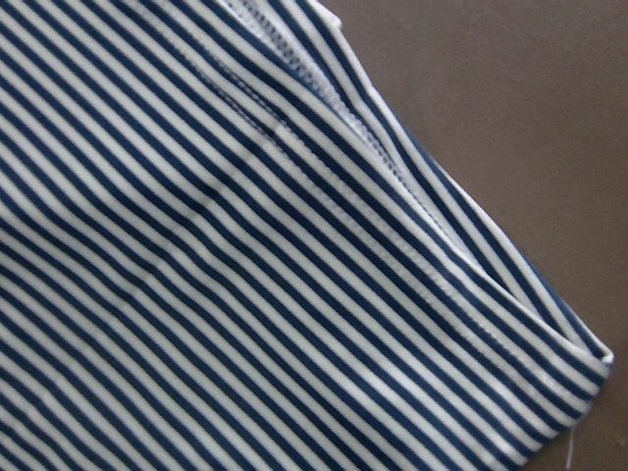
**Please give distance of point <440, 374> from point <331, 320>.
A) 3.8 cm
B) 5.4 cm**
A)

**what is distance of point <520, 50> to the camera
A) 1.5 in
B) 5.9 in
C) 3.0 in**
B)

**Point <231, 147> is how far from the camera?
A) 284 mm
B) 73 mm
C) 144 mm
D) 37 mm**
C)

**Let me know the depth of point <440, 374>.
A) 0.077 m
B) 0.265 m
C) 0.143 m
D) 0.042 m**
C)

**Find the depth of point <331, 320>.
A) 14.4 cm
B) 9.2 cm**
A)

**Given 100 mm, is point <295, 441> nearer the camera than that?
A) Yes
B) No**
B)

